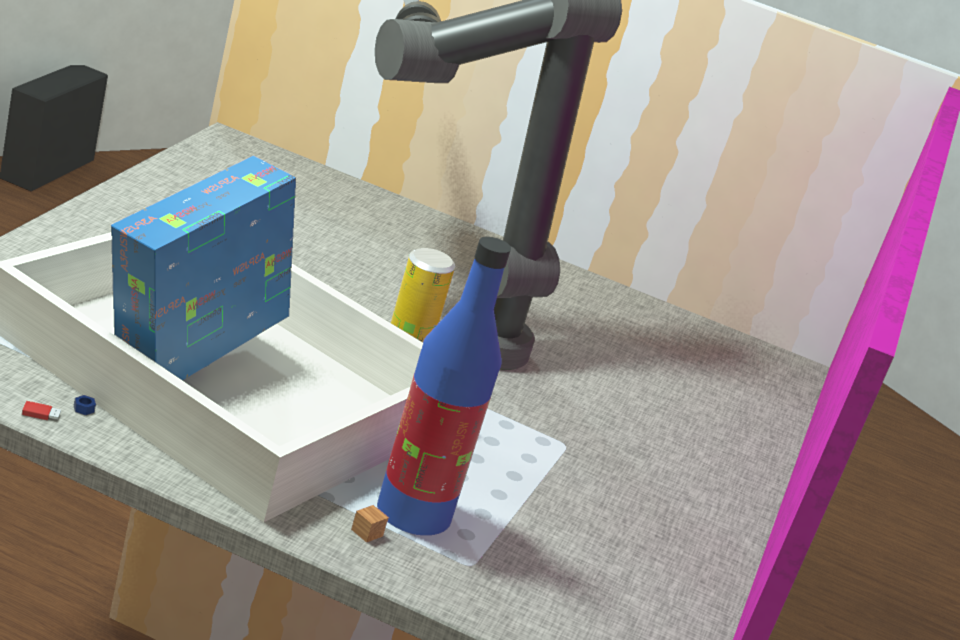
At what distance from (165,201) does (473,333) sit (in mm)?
350

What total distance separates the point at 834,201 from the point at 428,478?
791mm

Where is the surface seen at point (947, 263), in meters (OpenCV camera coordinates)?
(1.223, -0.148, 4.181)

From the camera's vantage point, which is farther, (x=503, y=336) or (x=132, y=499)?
(x=503, y=336)

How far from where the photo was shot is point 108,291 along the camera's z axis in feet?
5.85

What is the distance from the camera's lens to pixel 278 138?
7.481 feet

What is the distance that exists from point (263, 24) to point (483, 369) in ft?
3.06

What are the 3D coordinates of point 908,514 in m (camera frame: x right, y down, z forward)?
(1.011, 0.459, 3.770)

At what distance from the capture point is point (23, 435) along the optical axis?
1523 millimetres

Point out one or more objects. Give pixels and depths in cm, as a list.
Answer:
- box [205,267]: 158.0 cm
- nut [84,405]: 156.9 cm

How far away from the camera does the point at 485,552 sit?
155.1 centimetres

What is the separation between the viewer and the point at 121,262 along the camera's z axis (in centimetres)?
154.4

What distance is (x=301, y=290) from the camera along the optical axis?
179.3 cm

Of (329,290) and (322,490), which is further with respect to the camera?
(329,290)

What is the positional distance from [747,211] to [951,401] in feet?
7.67

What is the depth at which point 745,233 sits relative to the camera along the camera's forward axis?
2101 millimetres

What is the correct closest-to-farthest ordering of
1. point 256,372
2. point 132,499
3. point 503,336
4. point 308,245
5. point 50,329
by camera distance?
point 132,499 < point 50,329 < point 256,372 < point 503,336 < point 308,245

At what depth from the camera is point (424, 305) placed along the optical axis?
1778 mm
